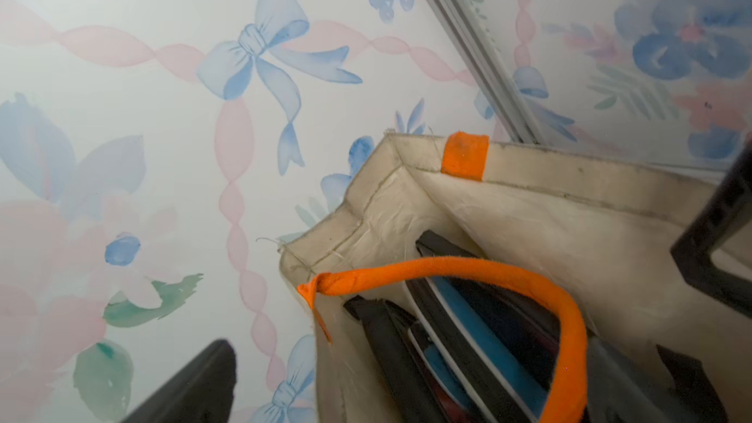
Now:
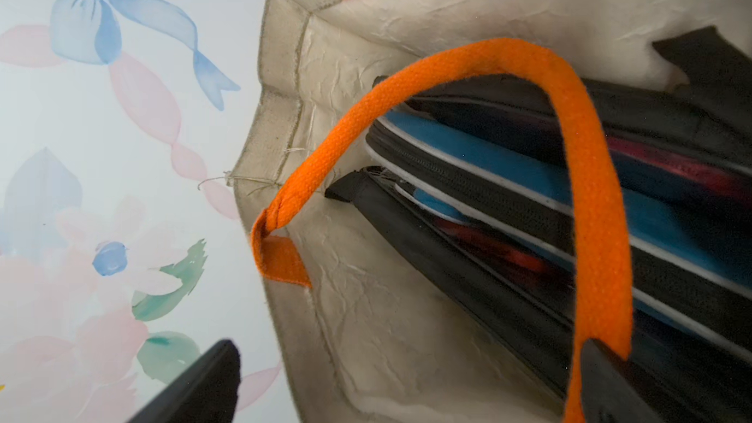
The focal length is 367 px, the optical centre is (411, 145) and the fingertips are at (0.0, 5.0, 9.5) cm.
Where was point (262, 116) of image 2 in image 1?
[330, 219]
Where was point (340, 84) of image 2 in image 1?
[394, 221]
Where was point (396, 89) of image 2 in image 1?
[454, 266]
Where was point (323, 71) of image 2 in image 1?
[388, 205]
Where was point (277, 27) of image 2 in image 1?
[377, 162]
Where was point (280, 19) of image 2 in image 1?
[382, 158]
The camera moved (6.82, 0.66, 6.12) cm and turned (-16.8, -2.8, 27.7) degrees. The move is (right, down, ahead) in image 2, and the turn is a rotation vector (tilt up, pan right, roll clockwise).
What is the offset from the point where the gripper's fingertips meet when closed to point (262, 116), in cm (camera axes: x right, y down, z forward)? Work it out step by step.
Match in image 1: (330, 219)
Lens distortion: small
Without the rotation = (330, 219) rotated by (16.8, 2.8, -27.7) degrees = (367, 138)
Parallax in x = 367 − 262 = 105 px
Pixels from centre = 367 − 411 = -44 px
Depth = (focal length × move right − pixels from centre × move ahead) ÷ parallax = (367 × 6.82 − (-44) × 6.12) ÷ 105 = (2502.94 − (-269.28)) ÷ 105 = 2772.22 ÷ 105 = 26.4 cm
Right of the camera = (x − centre x) × depth ÷ focal length = (262 − 411) × 26.4 ÷ 367 = -10.7 cm
Down from the camera = (y − centre y) × depth ÷ focal length = (116 − 145) × 26.4 ÷ 367 = -2.1 cm
Offset = (right, down, depth) − fingertips = (-10.7, -2.1, 26.4) − (0.0, 5.0, 9.5) = (-10.7, -7.1, 16.9) cm
Would closing now pinch that exact spot? no
